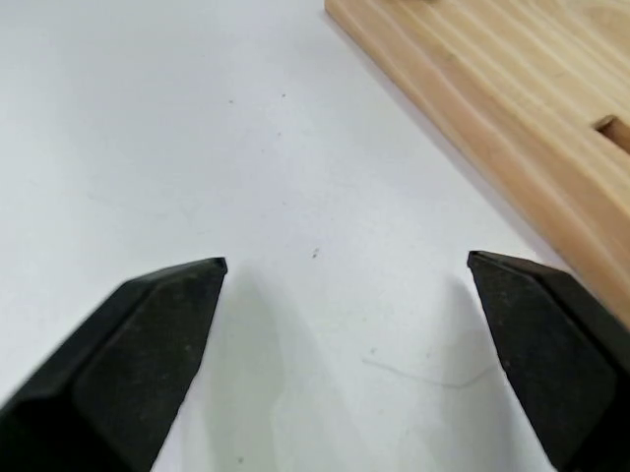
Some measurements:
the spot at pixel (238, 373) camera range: 3.6 in
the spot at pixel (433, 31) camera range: 5.8 in
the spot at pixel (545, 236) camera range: 4.7 in
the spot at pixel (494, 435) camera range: 3.4 in
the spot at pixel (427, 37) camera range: 5.7 in
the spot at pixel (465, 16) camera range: 6.3 in
